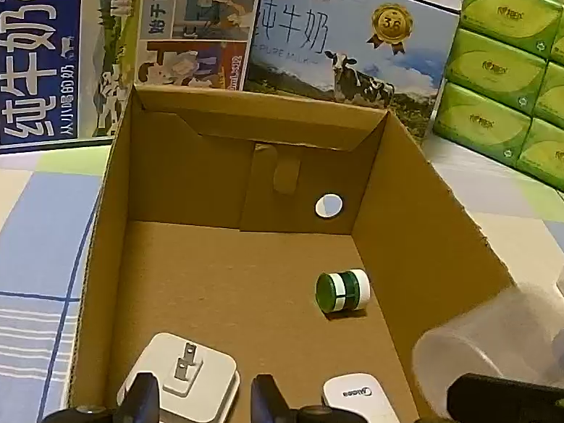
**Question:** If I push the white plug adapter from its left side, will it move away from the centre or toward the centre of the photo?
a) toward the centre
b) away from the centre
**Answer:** a

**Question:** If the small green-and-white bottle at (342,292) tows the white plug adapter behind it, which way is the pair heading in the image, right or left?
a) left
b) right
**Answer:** b

